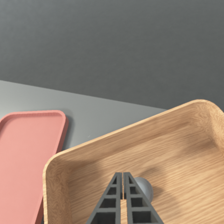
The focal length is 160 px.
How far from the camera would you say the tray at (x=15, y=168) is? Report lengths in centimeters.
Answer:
31.1 cm from the camera.
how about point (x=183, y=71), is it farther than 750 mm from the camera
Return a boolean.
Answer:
True
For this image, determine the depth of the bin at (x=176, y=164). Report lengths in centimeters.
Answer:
Maybe 25.0 cm.
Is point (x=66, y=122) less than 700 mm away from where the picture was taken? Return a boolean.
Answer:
True
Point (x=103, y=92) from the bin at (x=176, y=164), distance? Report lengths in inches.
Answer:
That's roughly 43.7 in.
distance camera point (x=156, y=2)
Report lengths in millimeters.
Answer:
About 1988 mm.
